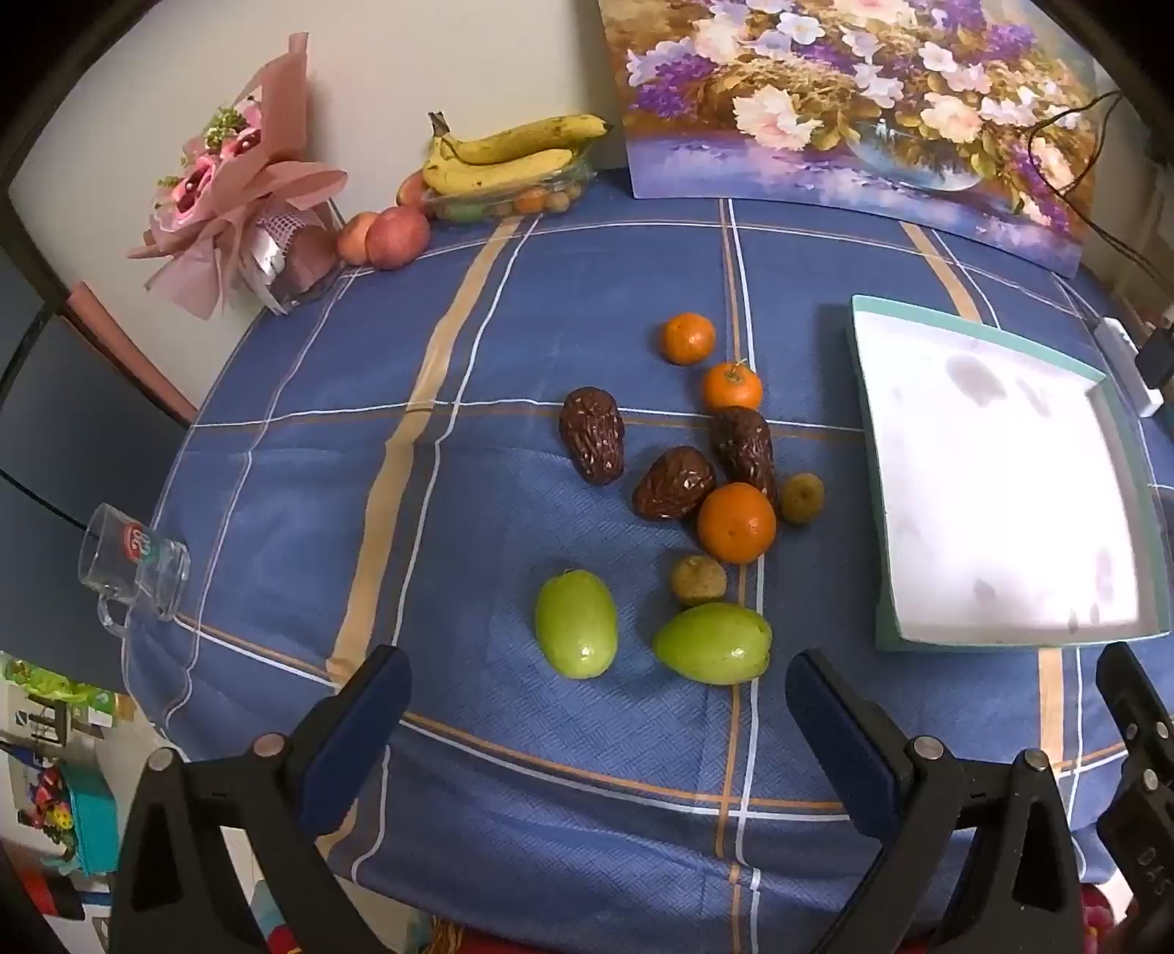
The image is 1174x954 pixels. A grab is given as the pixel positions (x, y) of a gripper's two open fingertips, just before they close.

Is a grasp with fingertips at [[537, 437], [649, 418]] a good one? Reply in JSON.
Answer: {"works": true}

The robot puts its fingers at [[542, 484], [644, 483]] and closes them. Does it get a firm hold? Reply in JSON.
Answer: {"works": false, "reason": "slips"}

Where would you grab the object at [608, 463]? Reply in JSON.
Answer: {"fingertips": [[546, 445], [643, 437]]}

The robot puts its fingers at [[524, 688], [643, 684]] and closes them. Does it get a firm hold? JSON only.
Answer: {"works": false, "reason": "slips"}

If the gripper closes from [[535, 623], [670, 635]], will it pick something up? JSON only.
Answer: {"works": false, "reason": "blocked"}

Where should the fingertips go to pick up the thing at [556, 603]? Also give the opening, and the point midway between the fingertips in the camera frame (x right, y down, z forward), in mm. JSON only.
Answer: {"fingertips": [[524, 630], [641, 624]], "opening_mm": 57, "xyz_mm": [-6, 53, 210]}

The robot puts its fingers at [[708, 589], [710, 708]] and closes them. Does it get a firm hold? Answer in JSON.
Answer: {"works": true}

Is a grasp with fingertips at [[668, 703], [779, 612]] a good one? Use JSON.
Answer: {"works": true}

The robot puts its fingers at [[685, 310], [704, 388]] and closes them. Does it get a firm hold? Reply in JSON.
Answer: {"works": false, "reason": "blocked"}

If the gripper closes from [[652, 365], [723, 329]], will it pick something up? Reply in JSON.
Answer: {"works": true}

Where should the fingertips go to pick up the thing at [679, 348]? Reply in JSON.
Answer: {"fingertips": [[643, 345], [736, 348]]}

